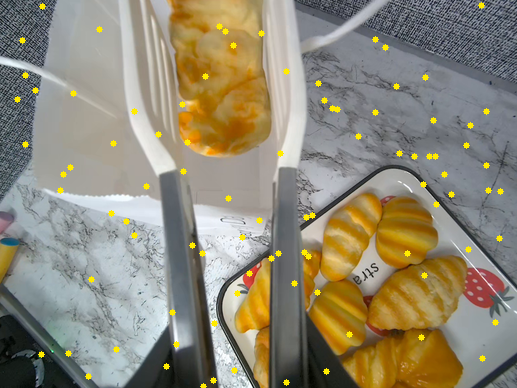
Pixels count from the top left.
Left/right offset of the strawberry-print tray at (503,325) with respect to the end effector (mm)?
Approximately 341 mm right.

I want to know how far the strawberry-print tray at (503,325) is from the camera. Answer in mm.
Depth: 294 mm.

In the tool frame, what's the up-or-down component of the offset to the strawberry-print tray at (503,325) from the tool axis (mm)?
196 mm down relative to the gripper axis.

